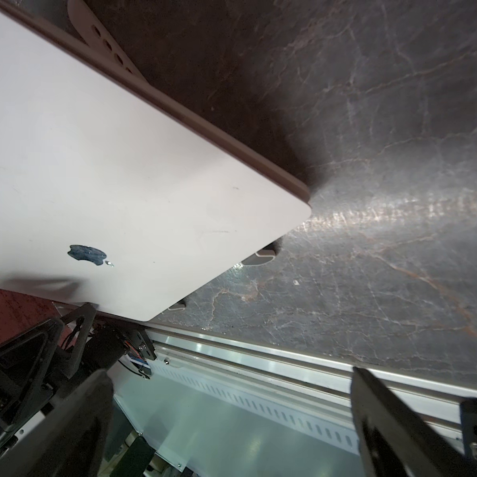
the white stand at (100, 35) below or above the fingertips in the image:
above
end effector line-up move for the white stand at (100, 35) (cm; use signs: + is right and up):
-10.5, 12.6
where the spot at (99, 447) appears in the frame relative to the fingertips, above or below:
below
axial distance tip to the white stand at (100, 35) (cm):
19.8
